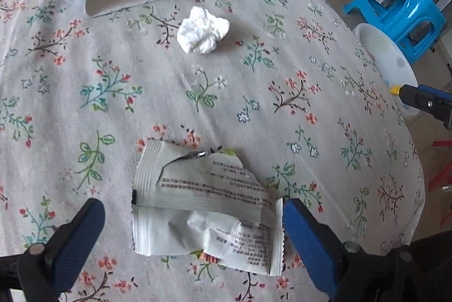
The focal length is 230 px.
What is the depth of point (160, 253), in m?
0.118
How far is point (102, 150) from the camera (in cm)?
13.8
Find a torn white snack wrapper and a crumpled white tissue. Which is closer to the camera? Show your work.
Torn white snack wrapper: at (201, 205), depth ≈ 11.6 cm
Crumpled white tissue: at (201, 31), depth ≈ 15.7 cm
Compare the depths: 11.6 < 15.7
Answer: torn white snack wrapper
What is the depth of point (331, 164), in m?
0.159
